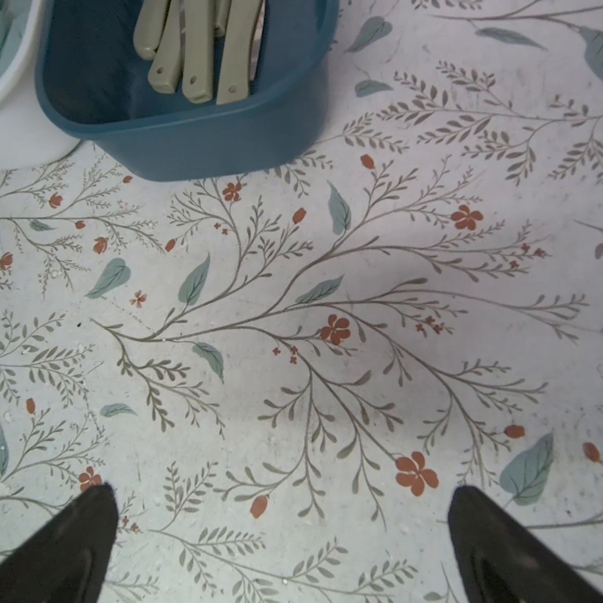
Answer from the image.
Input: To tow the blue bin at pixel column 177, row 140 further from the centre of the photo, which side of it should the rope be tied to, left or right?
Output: Left.
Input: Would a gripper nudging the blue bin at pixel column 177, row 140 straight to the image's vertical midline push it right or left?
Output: Right.
